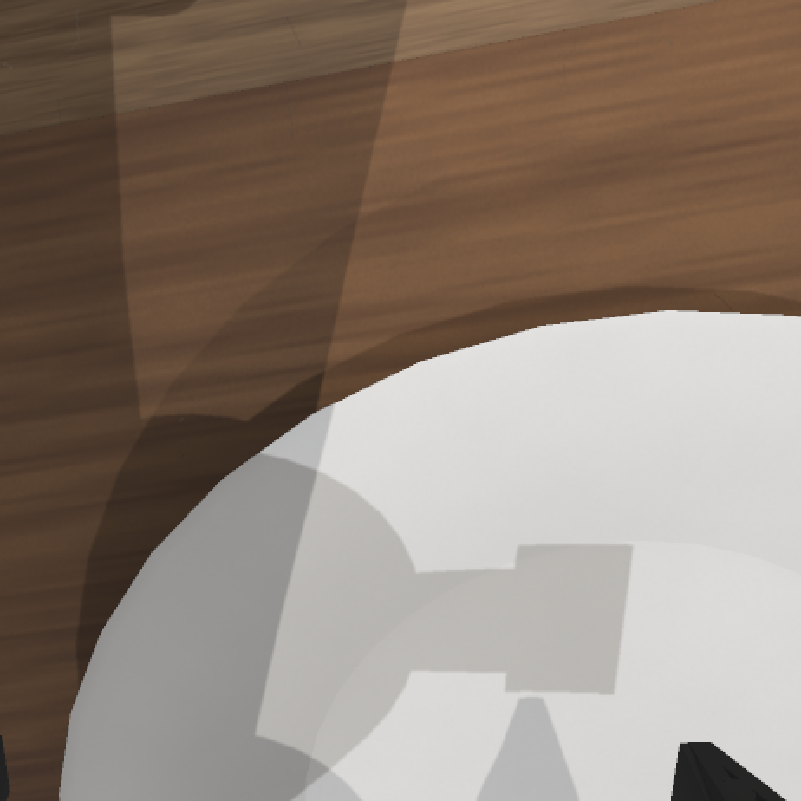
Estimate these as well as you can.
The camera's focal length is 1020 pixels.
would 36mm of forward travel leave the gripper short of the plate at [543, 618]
Yes
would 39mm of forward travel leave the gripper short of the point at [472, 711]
Yes
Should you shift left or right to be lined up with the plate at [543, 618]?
Right
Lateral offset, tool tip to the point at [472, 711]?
3cm to the right
